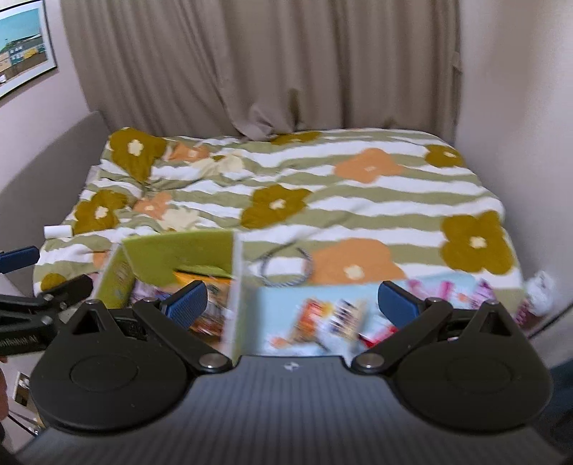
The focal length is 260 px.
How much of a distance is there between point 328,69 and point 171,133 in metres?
0.963

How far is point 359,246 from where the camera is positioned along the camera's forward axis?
0.742 m

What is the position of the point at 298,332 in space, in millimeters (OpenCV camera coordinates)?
(11, 163, 359)

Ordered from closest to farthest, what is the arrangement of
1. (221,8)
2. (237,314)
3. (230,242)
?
(237,314) → (230,242) → (221,8)

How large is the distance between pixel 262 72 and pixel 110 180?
89.9 cm

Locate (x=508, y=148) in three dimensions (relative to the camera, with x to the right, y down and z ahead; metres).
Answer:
(0.888, -0.288, 0.783)

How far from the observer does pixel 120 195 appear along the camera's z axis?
0.986m

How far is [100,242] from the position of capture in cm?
76.8

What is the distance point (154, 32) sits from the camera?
0.988m

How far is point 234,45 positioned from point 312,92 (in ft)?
1.479

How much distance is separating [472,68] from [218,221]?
52.49 inches

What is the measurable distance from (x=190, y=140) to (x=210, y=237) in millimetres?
1114

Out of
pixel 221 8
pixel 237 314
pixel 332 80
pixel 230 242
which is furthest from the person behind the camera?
pixel 332 80

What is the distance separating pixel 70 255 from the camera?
0.686 m

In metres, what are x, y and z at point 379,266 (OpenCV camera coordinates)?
(0.239, 0.126, 0.681)

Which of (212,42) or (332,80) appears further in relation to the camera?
(332,80)

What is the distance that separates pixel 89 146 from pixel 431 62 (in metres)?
1.897

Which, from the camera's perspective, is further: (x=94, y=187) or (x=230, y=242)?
(x=94, y=187)

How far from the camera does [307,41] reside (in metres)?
1.041

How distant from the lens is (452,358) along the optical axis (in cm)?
4.9

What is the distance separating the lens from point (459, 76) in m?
1.014

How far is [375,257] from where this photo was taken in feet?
2.310

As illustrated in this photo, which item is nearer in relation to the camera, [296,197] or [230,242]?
[230,242]
